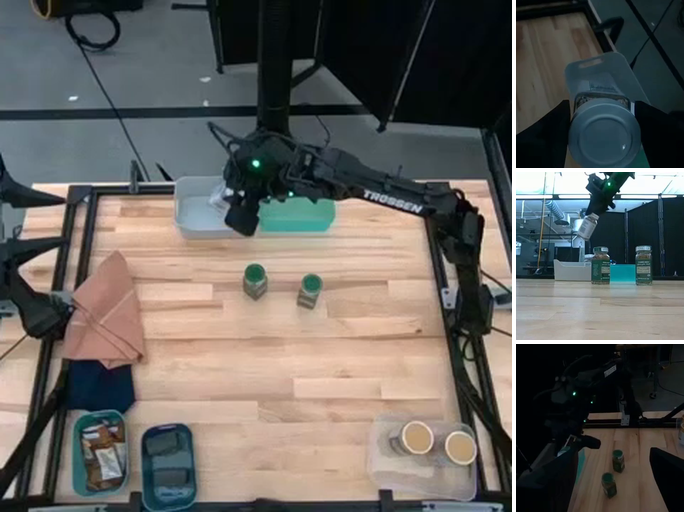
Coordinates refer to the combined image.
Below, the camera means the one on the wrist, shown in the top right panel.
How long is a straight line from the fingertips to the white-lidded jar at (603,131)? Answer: Estimated at 0.022 meters.
